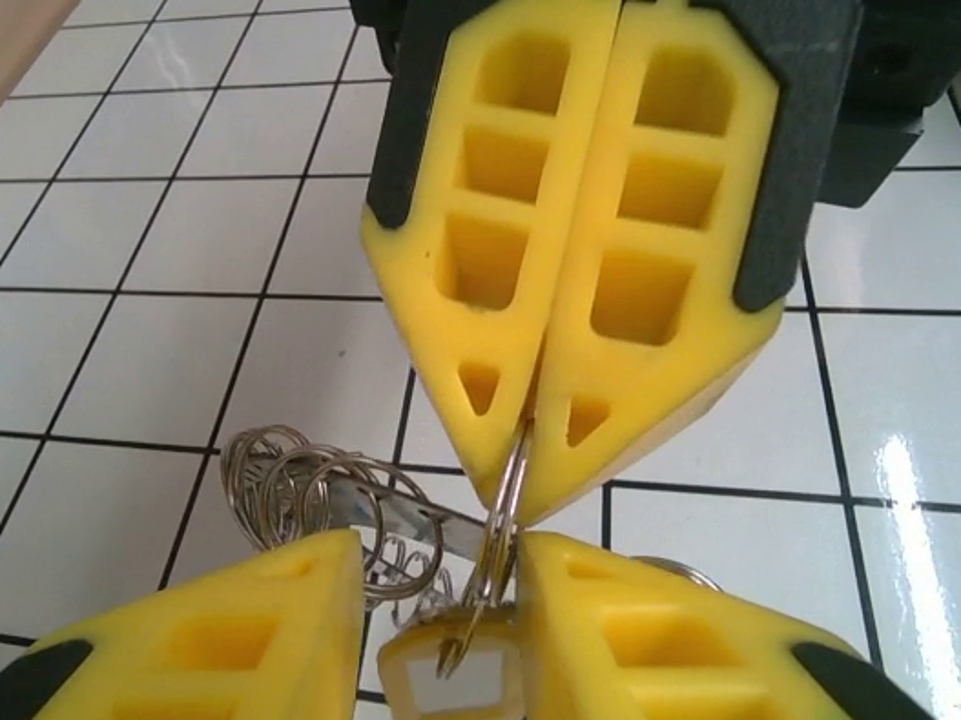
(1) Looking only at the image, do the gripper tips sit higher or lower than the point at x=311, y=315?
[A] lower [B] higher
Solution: A
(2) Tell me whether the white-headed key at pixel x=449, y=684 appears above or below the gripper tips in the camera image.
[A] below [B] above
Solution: A
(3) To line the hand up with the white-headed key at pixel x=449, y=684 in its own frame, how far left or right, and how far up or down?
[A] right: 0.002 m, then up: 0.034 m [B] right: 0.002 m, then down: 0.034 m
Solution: B
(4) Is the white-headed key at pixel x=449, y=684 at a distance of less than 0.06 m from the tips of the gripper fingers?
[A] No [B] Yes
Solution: B
